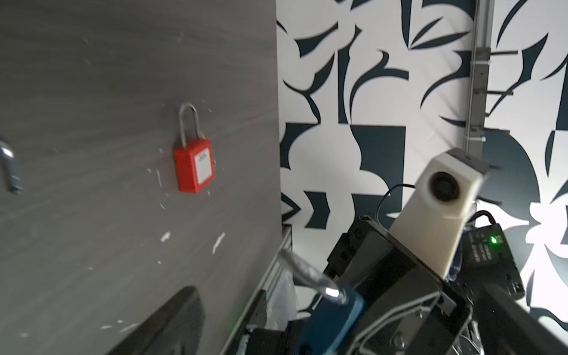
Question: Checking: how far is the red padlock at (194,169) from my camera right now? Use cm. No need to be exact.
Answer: I'd estimate 32 centimeters.

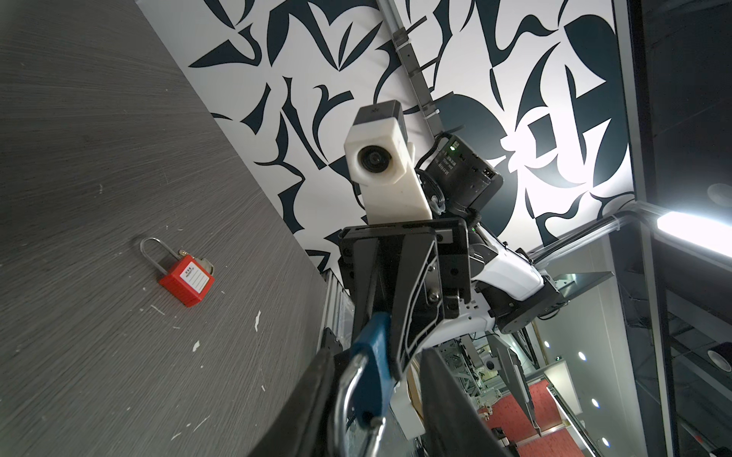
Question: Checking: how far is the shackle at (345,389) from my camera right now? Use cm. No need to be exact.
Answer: I'd estimate 9 centimeters.

